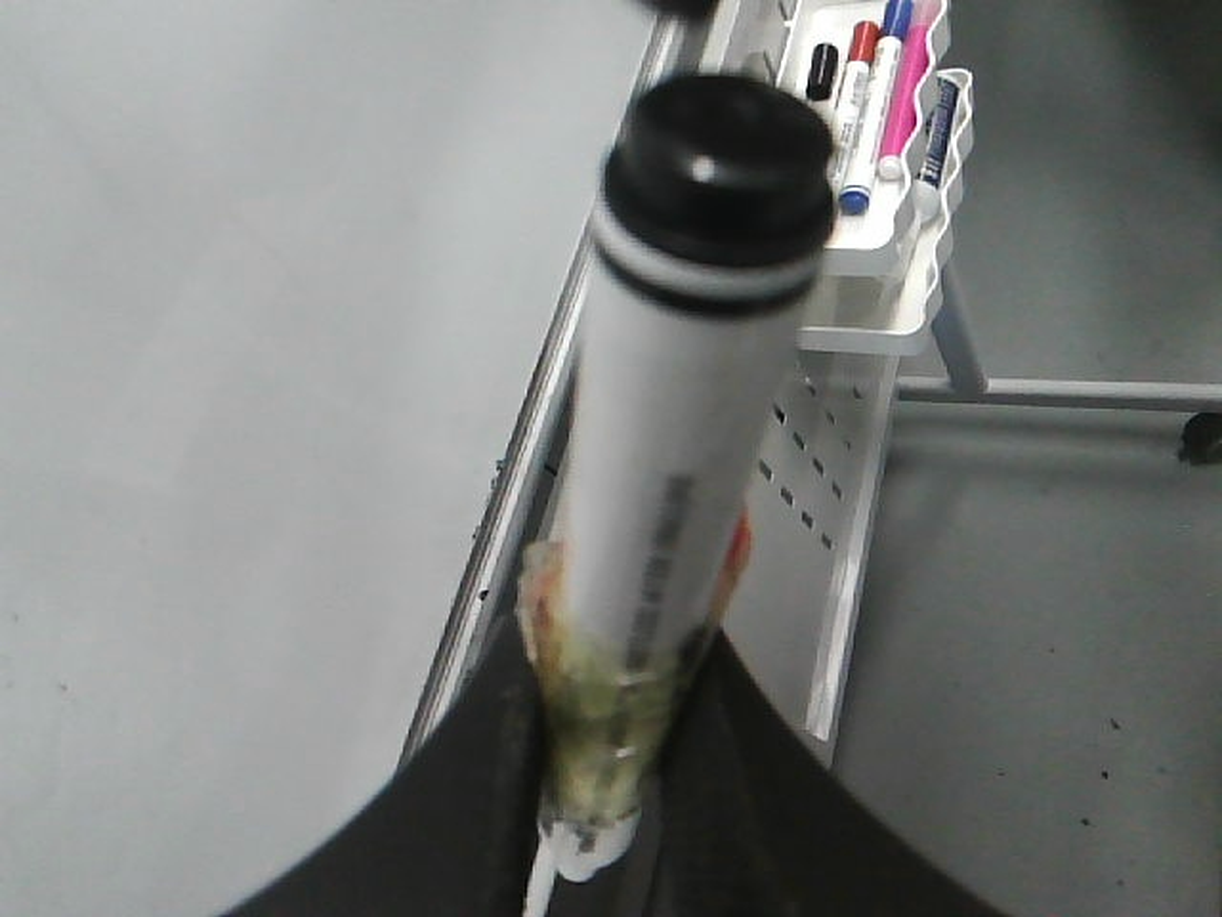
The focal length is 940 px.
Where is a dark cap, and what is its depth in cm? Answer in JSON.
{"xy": [715, 176], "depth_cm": 5.2}
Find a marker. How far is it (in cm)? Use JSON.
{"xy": [863, 161], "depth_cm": 51.6}
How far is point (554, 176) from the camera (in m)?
0.360
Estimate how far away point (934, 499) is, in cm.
114.9
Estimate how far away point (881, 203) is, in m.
0.505
